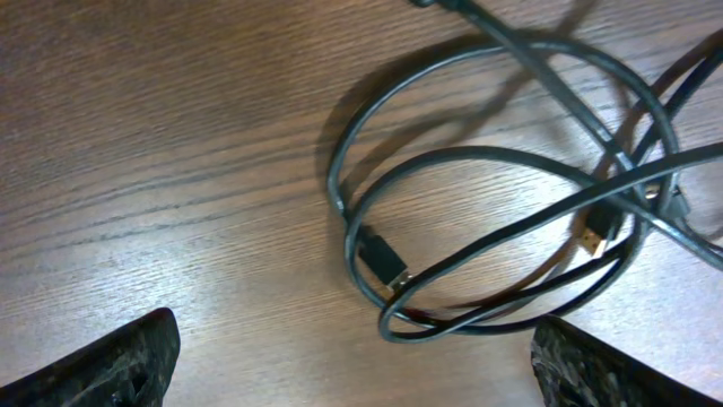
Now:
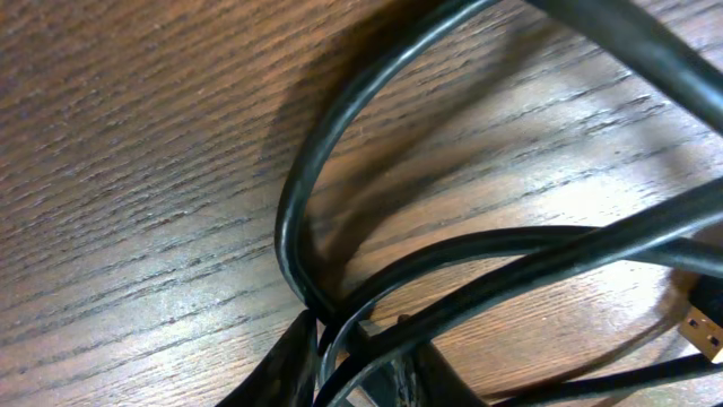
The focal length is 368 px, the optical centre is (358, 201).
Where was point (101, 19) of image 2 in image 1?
[316, 0]
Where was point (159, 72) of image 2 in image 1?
[334, 30]
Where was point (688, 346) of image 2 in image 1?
[584, 255]
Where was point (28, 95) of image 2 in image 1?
[265, 30]
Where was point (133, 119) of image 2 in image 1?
[311, 51]
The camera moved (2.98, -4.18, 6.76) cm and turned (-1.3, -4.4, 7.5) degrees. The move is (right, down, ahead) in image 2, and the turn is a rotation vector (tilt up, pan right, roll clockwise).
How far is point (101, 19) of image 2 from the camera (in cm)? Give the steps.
In image 1: (316, 0)
Lens distortion: small
Without the rotation = (316, 0) rotated by (1.3, 4.4, -7.5) degrees = (318, -4)
Parallax in x = 318 - 101 = 217 px
Pixels from centre = 318 - 358 = -40 px
Depth = (focal length * move right - pixels from centre * move ahead) / parallax = (368 * 2.98 - (-40) * 6.76) / 217 = (1096.64 - (-270.4)) / 217 = 1367.04 / 217 = 6.3 cm
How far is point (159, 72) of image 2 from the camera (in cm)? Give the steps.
In image 1: (334, 30)
Lens distortion: small
Without the rotation = (334, 30) rotated by (1.3, 4.4, -7.5) degrees = (339, 23)
Parallax in x = 339 - 159 = 180 px
Pixels from centre = 339 - 358 = -19 px
Depth = (focal length * move right - pixels from centre * move ahead) / parallax = (368 * 2.98 - (-19) * 6.76) / 180 = (1096.64 - (-128.44)) / 180 = 1225.08 / 180 = 6.8 cm
